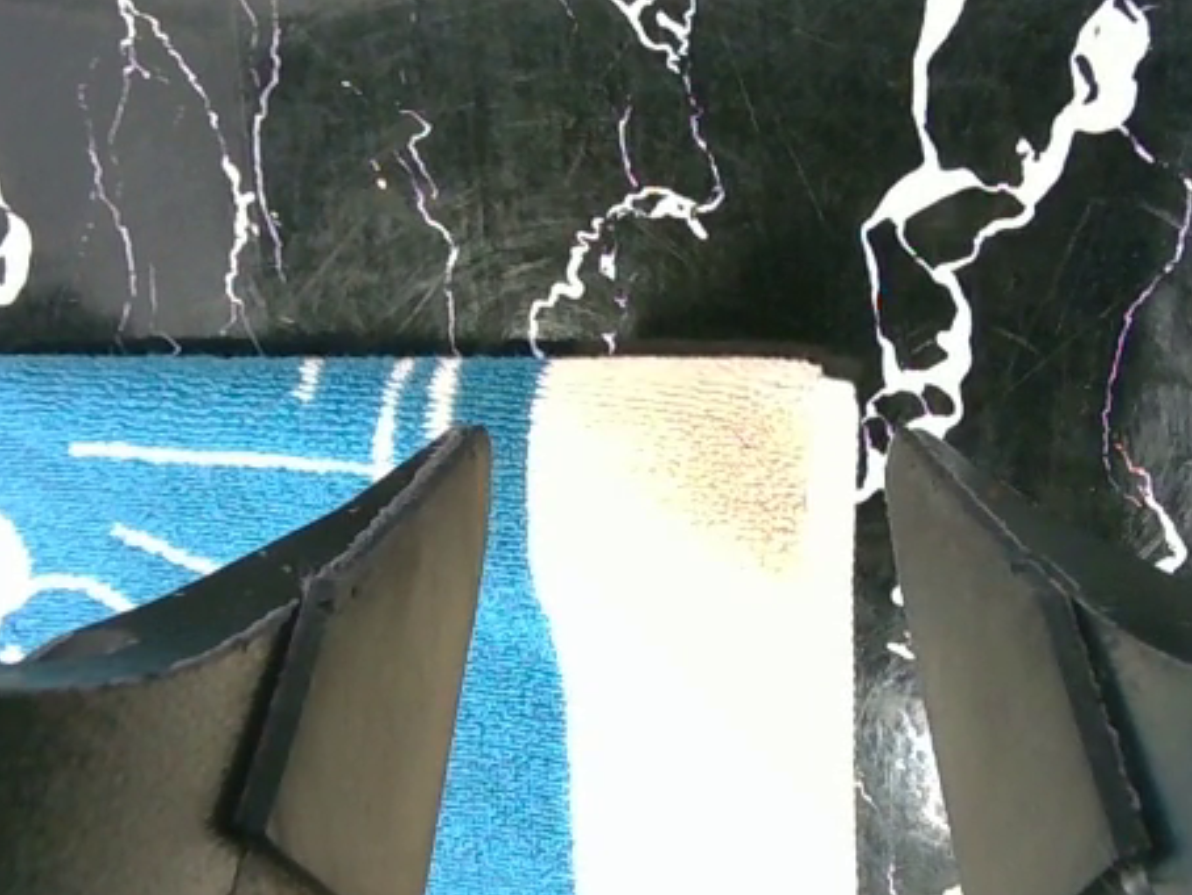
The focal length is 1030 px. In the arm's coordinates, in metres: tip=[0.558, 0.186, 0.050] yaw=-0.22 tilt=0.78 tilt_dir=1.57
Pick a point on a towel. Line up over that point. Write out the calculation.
Towel: pixel (649, 767)
Going straight down, the gripper lands at: (713, 425)
Gap right in the picture: about -0.014 m
Gap up in the picture: about -0.066 m
Picture right, in the arm's axes = (cos(yaw), sin(yaw)) = (cos(-0.22), sin(-0.22)) = (0.976, -0.218)
Picture up, in the arm's axes = (-sin(yaw), cos(yaw)) = (0.218, 0.976)
Move = gap right * picture right + gap up * picture up = -0.014 * (0.976, -0.218) + (-0.066) * (0.218, 0.976) = (-0.028, -0.061) m
New position = tip + move = (0.558, 0.186) + (-0.028, -0.061) = (0.530, 0.125) m
Length of the move = sqrt((-0.028)^2 + (-0.061)^2) = 0.067 m
Lined up before moving (within 0.02 m)? 0.067 >= 0.02, so no
